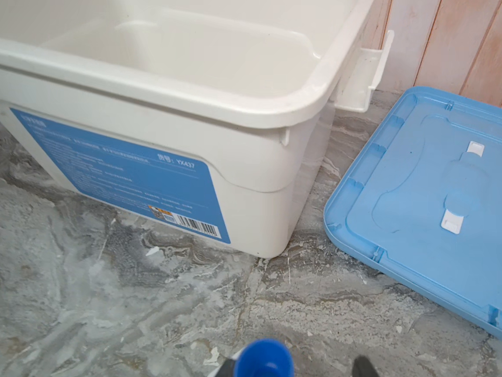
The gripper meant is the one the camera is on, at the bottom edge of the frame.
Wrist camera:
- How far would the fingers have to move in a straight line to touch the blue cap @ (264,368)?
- approximately 15 millimeters
